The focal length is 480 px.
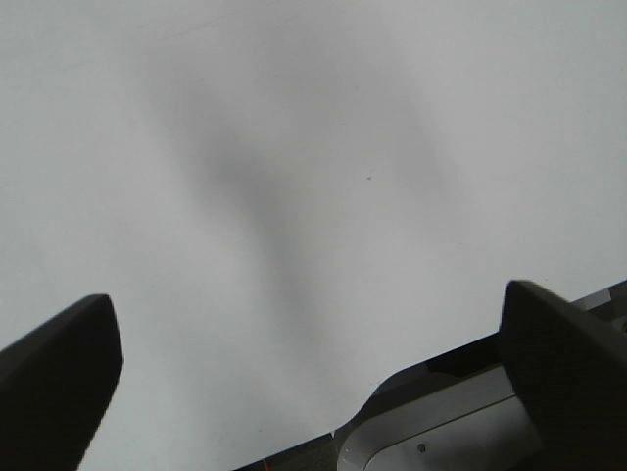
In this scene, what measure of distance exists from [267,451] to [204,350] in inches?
3.31

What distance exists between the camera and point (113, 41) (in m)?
0.285

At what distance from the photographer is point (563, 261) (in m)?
0.335

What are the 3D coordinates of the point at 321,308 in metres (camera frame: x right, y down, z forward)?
(0.007, 0.063, 0.322)

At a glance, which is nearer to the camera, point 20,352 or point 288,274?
point 20,352

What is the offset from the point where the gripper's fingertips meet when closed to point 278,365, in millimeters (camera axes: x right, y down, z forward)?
(-22, 69, 203)

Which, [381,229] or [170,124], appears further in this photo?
[381,229]

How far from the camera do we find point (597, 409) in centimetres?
8.7

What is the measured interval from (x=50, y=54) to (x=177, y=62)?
7.2 centimetres

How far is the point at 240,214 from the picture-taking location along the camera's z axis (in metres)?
0.307

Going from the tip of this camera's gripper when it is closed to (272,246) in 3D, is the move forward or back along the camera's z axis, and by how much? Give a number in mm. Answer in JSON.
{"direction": "forward", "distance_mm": 192}

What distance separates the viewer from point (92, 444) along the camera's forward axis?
1.044 feet

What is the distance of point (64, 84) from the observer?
0.939 feet

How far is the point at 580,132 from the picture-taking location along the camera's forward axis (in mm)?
323

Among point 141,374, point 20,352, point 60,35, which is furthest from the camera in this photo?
point 141,374

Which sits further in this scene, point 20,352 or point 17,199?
point 17,199

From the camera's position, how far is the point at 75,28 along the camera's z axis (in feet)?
0.927

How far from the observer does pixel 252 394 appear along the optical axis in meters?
0.325

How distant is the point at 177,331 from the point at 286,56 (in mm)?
187

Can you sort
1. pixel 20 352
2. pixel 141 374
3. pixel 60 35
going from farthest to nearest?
pixel 141 374 > pixel 60 35 > pixel 20 352

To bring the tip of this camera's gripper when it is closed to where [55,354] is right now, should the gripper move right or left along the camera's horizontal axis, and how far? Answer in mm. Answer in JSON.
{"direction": "left", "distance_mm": 49}

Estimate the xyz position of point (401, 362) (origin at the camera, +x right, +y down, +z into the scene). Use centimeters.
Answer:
(6.1, 10.2, 33.3)

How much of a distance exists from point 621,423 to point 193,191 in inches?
10.21

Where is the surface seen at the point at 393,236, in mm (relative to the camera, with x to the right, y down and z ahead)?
(54, 15, 319)

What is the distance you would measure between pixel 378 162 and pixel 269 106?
0.077 metres

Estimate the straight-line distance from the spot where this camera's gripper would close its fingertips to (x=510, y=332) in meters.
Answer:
0.048

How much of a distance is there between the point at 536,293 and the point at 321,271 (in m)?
0.215
